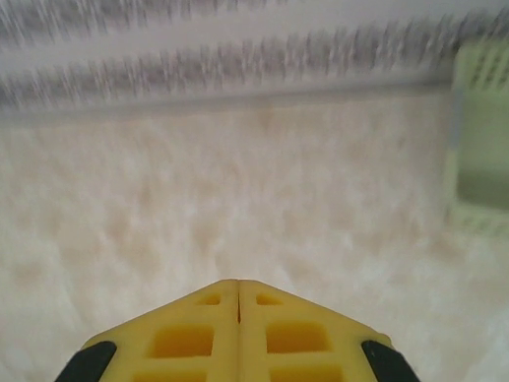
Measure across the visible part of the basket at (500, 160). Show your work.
Physical size ≈ 21.7 cm
Edge pixels: (496, 39), (496, 235)
Size in the image = 235 - 39 = 196 px
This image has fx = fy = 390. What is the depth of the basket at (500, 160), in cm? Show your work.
Distance = focal length · physical size / size in the image = 390 · 21.7 / 196 = 43.2 cm
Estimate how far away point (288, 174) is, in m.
0.512
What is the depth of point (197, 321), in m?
0.071
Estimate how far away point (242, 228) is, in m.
0.492
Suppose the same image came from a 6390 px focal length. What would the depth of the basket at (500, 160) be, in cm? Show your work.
Distance = focal length · physical size / size in the image = 6390 · 21.7 / 196 = 707.5 cm
